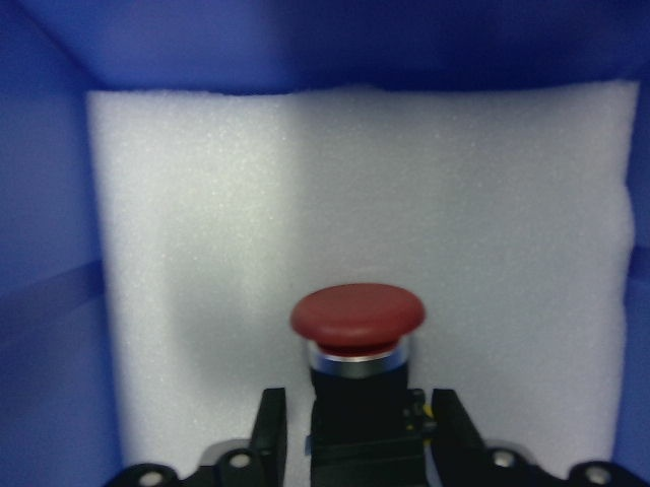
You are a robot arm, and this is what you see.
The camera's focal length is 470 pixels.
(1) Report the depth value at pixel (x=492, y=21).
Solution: 12.3 centimeters.
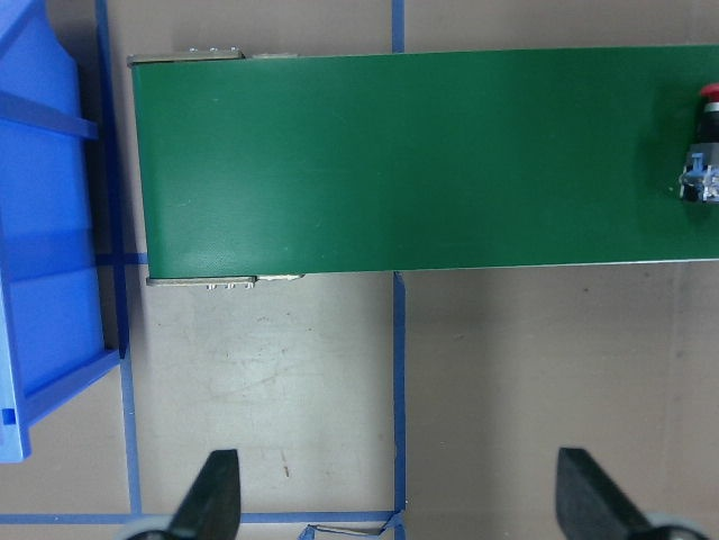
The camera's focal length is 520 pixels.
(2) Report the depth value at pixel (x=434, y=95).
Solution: 36.3 centimeters.
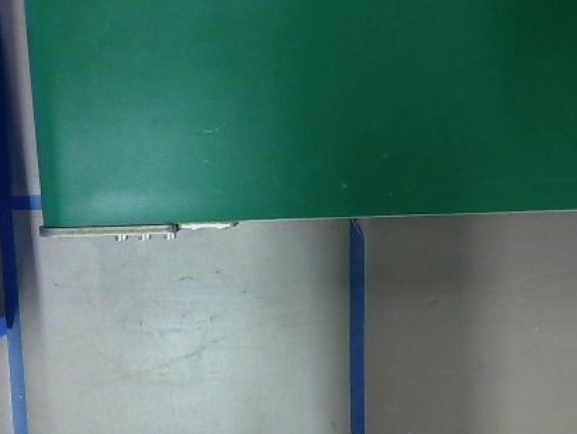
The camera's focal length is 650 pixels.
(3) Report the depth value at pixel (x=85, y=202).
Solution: 37.9 centimeters.
